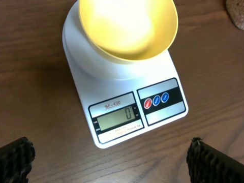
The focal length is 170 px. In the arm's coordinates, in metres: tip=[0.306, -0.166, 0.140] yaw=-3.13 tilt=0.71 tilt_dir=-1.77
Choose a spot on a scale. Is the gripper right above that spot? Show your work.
Scale: at (82, 76)
Where the gripper would land: (95, 139)
Gap right in the image ~ -0.021 m
Gap up in the image ~ 0.083 m
Image right, in the arm's axes = (cos(yaw), sin(yaw)) = (cos(-3.13), sin(-3.13)) = (-1.000, -0.012)
Image up, in the arm's axes = (-sin(yaw), cos(yaw)) = (0.012, -1.000)
Move = gap right * image right + gap up * image up = -0.021 * (-1.000, -0.012) + 0.083 * (0.012, -1.000) = (0.022, -0.083) m
Target = tip + move = (0.306, -0.166) + (0.022, -0.083) = (0.328, -0.249) m
Distance to move = sqrt(0.022**2 + (-0.083)**2) = 0.086 m
Lined up (within 0.02 m)? 0.086 >= 0.02, so no
